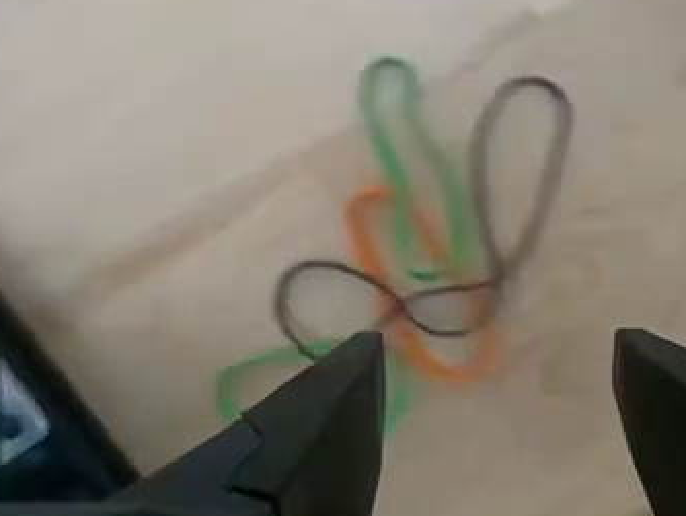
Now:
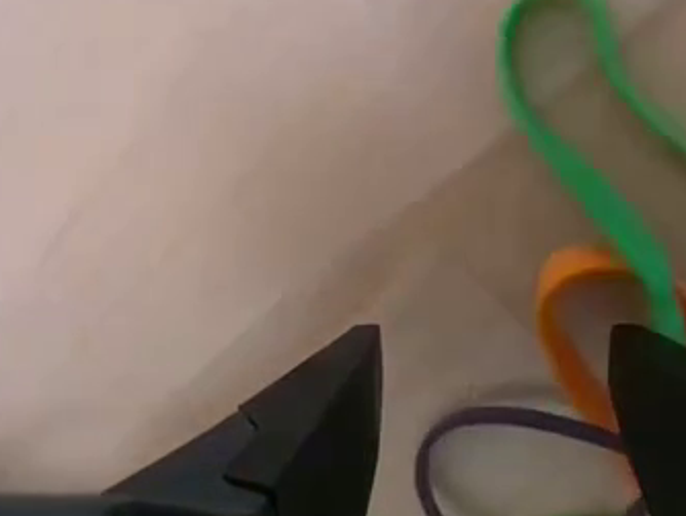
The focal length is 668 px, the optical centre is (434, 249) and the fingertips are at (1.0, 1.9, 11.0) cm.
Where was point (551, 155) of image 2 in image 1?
[375, 138]
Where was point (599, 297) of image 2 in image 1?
[386, 210]
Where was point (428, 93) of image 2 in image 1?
[324, 95]
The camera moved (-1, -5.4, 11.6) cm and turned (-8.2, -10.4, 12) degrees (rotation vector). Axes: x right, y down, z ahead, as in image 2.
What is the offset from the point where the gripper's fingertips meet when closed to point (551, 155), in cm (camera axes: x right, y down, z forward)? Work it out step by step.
Same point in image 1: (375, 138)
Lens distortion: small
Corrected for the turn = (375, 138) rotated by (8.2, 10.4, -12) degrees = (463, 40)
Disparity in y = 40 - 155 = -115 px
Pixels from centre = 40 - 249 = -209 px
Depth = (focal length * move down - pixels from centre * move ahead) / disparity = (668 * (-5.4) - (-209) * 11.6) / (-115) = (-3607.2 - (-2424.4)) / (-115) = -1182.8 / (-115) = 10.3 cm
Right of the camera = (x - centre x) * depth / focal length = (551 - 434) * 10.3 / 668 = 1.8 cm
Down from the camera = (y - centre y) * depth / focal length = (155 - 249) * 10.3 / 668 = -1.4 cm
From the fingertips = (right, down, depth) - fingertips = (1.8, -1.4, 10.3) - (1.0, 1.9, 11.0) = (0.8, -3.3, -0.7) cm
Would the fingertips close on that exact spot? no
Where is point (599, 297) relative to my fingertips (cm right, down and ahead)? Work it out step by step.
Same point in image 1: (386, 210)
Lens distortion: small
Corrected for the turn = (386, 210) rotated by (8.2, 10.4, -12) degrees = (490, 111)
Disparity in y = 111 - 297 = -186 px
Pixels from centre = 111 - 249 = -138 px
Depth = (focal length * move down - pixels from centre * move ahead) / disparity = (668 * (-5.4) - (-138) * 11.6) / (-186) = (-3607.2 - (-1600.8)) / (-186) = -2006.4 / (-186) = 10.8 cm
Right of the camera = (x - centre x) * depth / focal length = (599 - 434) * 10.8 / 668 = 2.7 cm
Down from the camera = (y - centre y) * depth / focal length = (297 - 249) * 10.8 / 668 = 0.8 cm
From the fingertips = (right, down, depth) - fingertips = (2.7, 0.8, 10.8) - (1.0, 1.9, 11.0) = (1.7, -1.1, -0.2) cm
Would the fingertips close on that exact spot? maybe
